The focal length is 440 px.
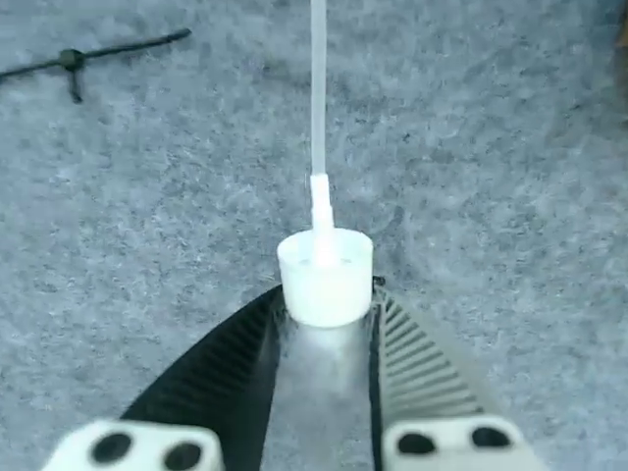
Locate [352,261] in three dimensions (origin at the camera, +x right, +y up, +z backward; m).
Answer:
(0.010, -0.006, -0.110)

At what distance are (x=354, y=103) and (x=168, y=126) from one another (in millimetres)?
54

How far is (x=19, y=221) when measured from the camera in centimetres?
14.5

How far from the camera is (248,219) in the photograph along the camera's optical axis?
0.142m

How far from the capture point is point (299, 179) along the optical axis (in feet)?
0.444

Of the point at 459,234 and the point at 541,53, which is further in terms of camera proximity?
the point at 459,234

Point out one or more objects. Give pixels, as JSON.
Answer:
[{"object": "black cable tie", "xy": [74, 60]}]

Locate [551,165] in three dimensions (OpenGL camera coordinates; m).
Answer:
(0.070, 0.021, -0.131)

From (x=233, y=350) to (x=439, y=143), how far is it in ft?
0.266

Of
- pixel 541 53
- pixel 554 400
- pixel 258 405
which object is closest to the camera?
pixel 258 405

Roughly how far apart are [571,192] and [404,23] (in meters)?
0.071

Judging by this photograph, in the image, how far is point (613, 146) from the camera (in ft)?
0.419

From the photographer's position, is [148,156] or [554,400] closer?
[148,156]

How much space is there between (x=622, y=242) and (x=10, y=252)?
0.201 metres

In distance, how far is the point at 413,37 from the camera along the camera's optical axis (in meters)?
0.117

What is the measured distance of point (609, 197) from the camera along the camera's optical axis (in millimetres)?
135

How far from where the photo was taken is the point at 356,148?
130mm

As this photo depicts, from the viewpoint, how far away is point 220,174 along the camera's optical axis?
135mm
